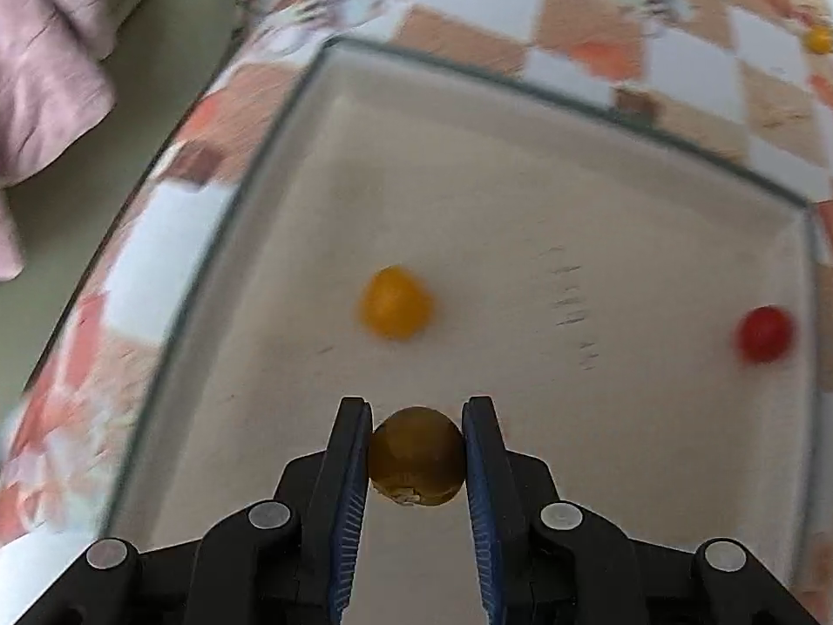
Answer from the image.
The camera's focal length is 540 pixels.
### Putting the brownish-yellow round fruit at (417, 458) into the spot the red tomato at (763, 334) currently occupies means moving it which way in the image, left or right?
A. left B. right
B

### Always grabbing the rightmost remaining item in view, which of the brownish-yellow round fruit at (417, 458) or the red tomato at (763, 334) gets picked second?
A. the red tomato B. the brownish-yellow round fruit
B

